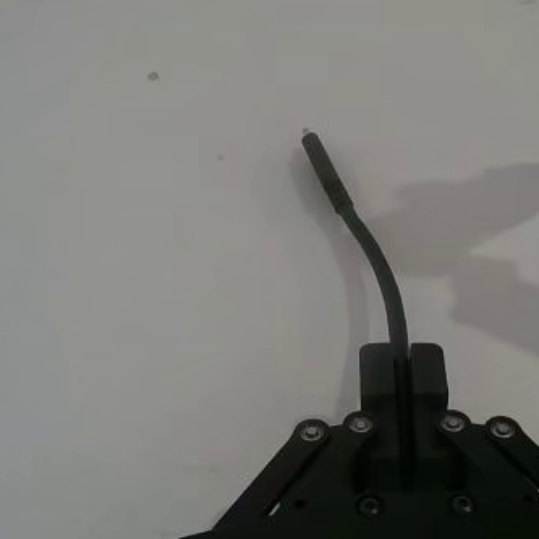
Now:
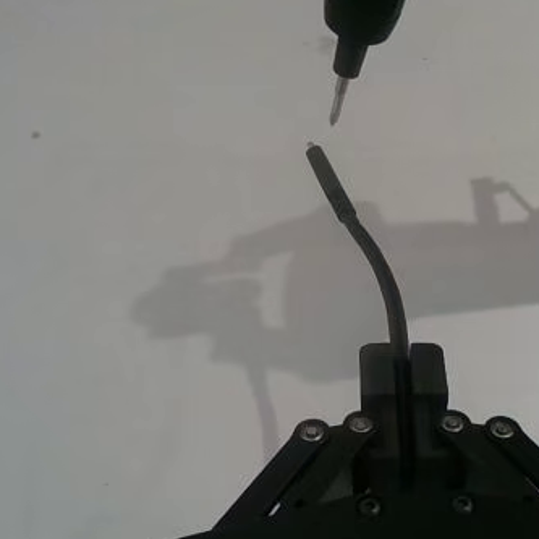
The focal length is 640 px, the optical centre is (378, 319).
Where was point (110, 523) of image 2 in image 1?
out of view
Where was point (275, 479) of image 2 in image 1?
on the gripper
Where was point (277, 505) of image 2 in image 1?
on the gripper
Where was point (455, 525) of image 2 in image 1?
on the gripper
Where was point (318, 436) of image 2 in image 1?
on the gripper
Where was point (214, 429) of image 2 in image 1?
hidden
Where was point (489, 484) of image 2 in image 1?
on the gripper
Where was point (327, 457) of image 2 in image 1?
on the gripper
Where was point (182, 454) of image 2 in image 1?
out of view
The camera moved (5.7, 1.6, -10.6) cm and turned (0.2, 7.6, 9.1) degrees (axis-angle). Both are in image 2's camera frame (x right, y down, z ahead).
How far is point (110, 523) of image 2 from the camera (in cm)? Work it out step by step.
Match in image 1: out of view, so can't triangulate
Depth by eye ≈ 27.8 cm
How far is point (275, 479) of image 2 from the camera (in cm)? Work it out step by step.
Match in image 1: it moves with the camera, so can't triangulate
Depth by eye ≈ 12.9 cm
